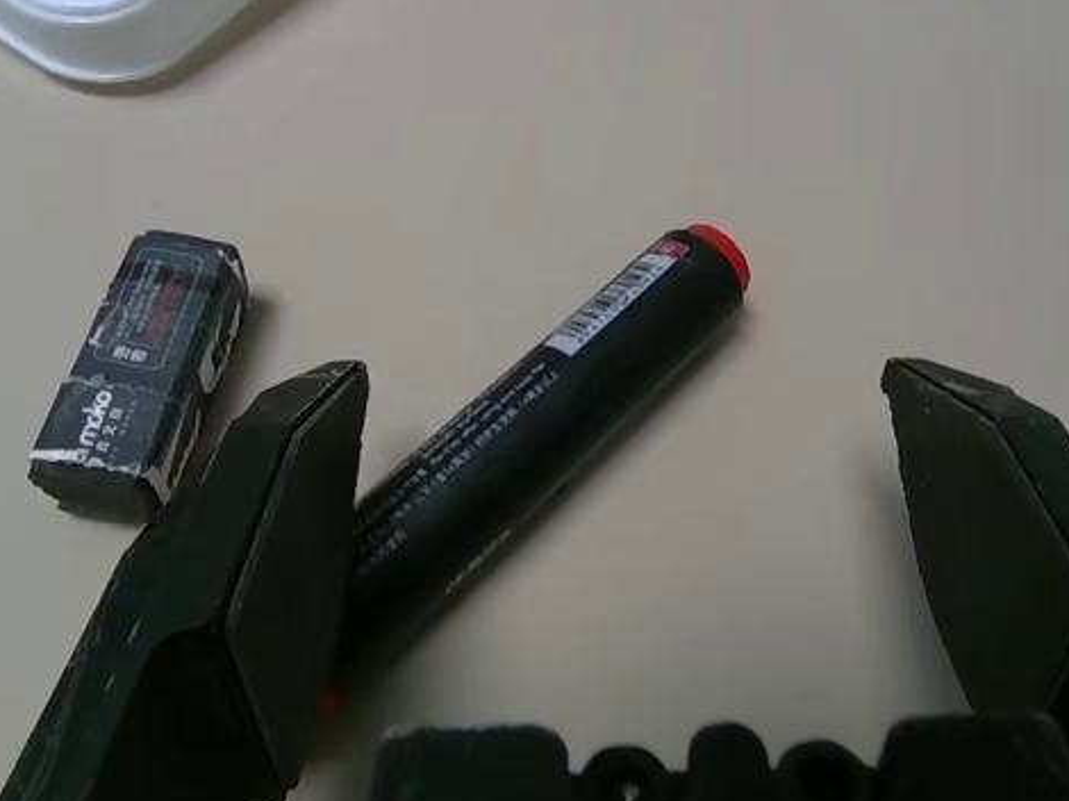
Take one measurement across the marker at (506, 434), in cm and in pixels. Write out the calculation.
Actual size ~ 1.8 cm
Edges: (475, 401), (559, 489)
Size in the image = sqrt((559 - 475)**2 + (489 - 401)**2) = 122 px
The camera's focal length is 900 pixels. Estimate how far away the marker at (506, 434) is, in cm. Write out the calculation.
Depth = focal length * actual size / size in the image = 900 * 1.8 / 122 = 13.3 cm
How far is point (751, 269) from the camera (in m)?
0.164
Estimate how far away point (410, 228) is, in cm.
15.9
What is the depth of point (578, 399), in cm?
13.2
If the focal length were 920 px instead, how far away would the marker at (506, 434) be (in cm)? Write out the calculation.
Depth = focal length * actual size / size in the image = 920 * 1.8 / 122 = 13.6 cm
